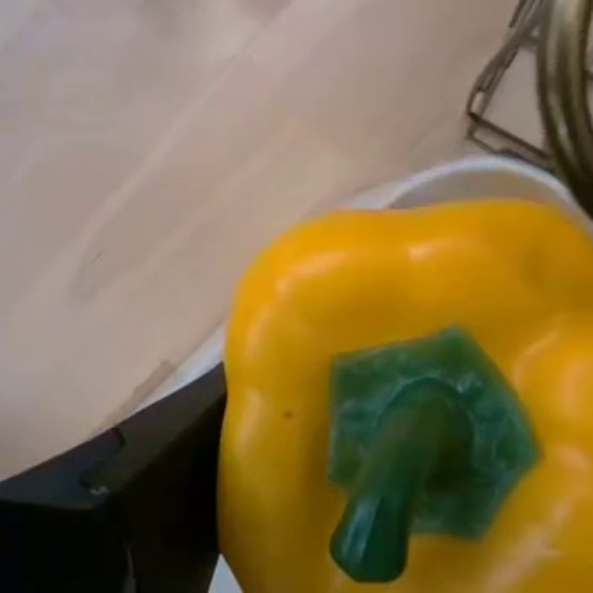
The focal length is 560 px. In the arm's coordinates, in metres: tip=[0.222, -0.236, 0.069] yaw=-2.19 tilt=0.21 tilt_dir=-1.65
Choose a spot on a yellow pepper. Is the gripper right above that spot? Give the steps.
Yellow pepper: pixel (454, 392)
Spot straight below the gripper: (410, 386)
Gap right in the image ~ -0.003 m
Gap up in the image ~ 0.013 m
Image right, in the arm's axes = (cos(yaw), sin(yaw)) = (cos(-2.19), sin(-2.19)) = (-0.580, -0.814)
Image up, in the arm's axes = (-sin(yaw), cos(yaw)) = (0.814, -0.580)
Move = gap right * image right + gap up * image up = -0.003 * (-0.580, -0.814) + 0.013 * (0.814, -0.580) = (0.012, -0.005) m
Target = tip + move = (0.222, -0.236) + (0.012, -0.005) = (0.234, -0.241) m
Distance to move = sqrt(0.012**2 + (-0.005)**2) = 0.013 m
Lined up (within 0.02 m)? 0.013 < 0.02, so yes
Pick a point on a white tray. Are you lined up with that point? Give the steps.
White tray: pixel (493, 178)
Spot straight below the gripper: (410, 386)
Gap right in the image ~ 0.042 m
Gap up in the image ~ 0.036 m
Image right, in the arm's axes = (cos(yaw), sin(yaw)) = (cos(-2.19), sin(-2.19)) = (-0.580, -0.814)
Image up, in the arm's axes = (-sin(yaw), cos(yaw)) = (0.814, -0.580)
Move = gap right * image right + gap up * image up = 0.042 * (-0.580, -0.814) + 0.036 * (0.814, -0.580) = (0.005, -0.055) m
Target = tip + move = (0.222, -0.236) + (0.005, -0.055) = (0.227, -0.291) m
Distance to move = sqrt(0.005**2 + (-0.055)**2) = 0.055 m
Lined up (within 0.02 m)? 0.055 >= 0.02, so no
